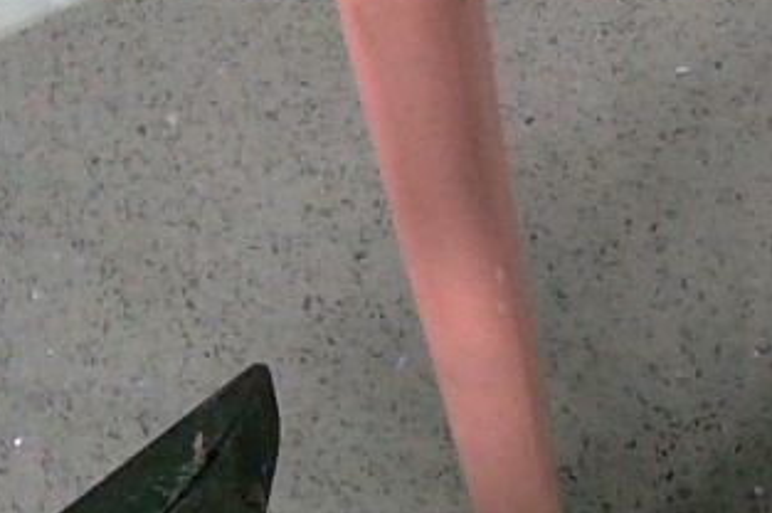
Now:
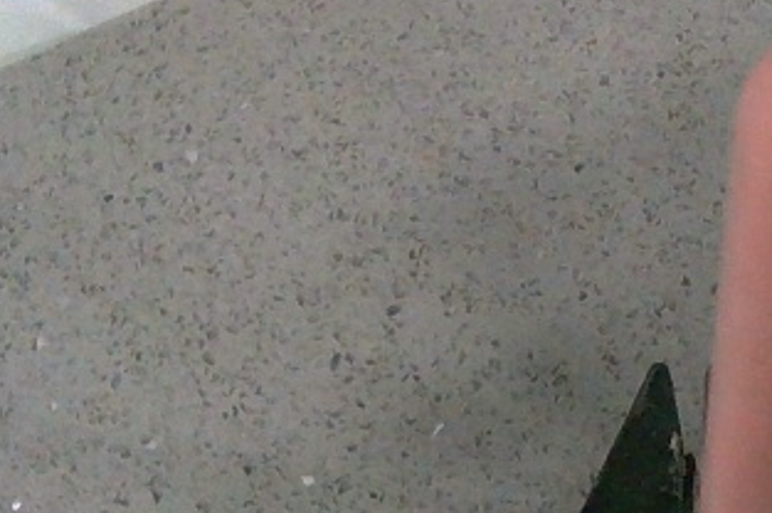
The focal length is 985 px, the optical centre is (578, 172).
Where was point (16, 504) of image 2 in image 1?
[17, 440]
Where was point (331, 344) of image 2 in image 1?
[303, 287]
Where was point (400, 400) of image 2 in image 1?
[367, 336]
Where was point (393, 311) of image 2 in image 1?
[360, 256]
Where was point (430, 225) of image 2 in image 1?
hidden
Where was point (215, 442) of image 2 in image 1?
[198, 379]
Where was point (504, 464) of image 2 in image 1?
hidden
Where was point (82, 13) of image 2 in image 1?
out of view
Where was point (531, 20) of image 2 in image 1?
out of view
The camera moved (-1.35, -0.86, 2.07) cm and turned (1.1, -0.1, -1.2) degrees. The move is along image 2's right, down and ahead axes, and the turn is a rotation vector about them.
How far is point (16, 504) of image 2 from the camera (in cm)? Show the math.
Match in image 1: (17, 440)
Lens distortion: small
Corrected for the turn = (17, 440) rotated by (-1.1, 0.1, 1.2) degrees = (11, 448)
Parallax in y = 448 − 504 = -56 px
Pixels from centre = 448 − 172 = 276 px
Depth = (focal length × move down − pixels from centre × move ahead) / parallax = (985 × (-0.86) − 276 × 2.07) / (-56) = (-847.1 − 571.32) / (-56) = -1418.42 / (-56) = 25.3 cm
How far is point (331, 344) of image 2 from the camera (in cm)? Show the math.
Match in image 1: (303, 287)
Lens distortion: small
Corrected for the turn = (303, 287) rotated by (-1.1, 0.1, 1.2) degrees = (302, 300)
Parallax in y = 300 − 344 = -44 px
Pixels from centre = 300 − 172 = 128 px
Depth = (focal length × move down − pixels from centre × move ahead) / parallax = (985 × (-0.86) − 128 × 2.07) / (-44) = (-847.1 − 264.96) / (-44) = -1112.06 / (-44) = 25.3 cm
